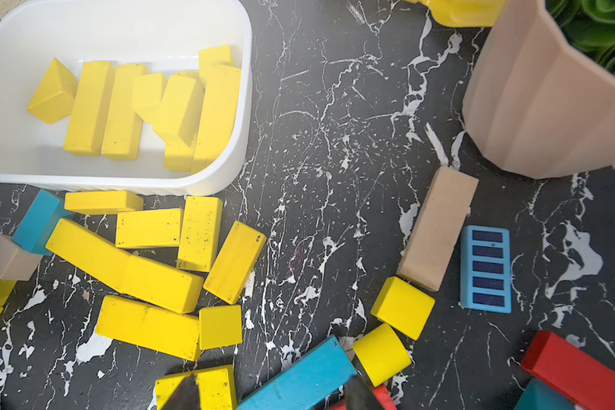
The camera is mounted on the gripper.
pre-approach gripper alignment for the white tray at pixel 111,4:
Left 14.6 cm and up 12.0 cm
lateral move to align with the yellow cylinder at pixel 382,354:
Right 7.4 cm
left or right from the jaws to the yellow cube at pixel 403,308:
Right
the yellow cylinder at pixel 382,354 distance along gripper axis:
9.2 cm
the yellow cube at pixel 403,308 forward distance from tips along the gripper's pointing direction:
10.7 cm
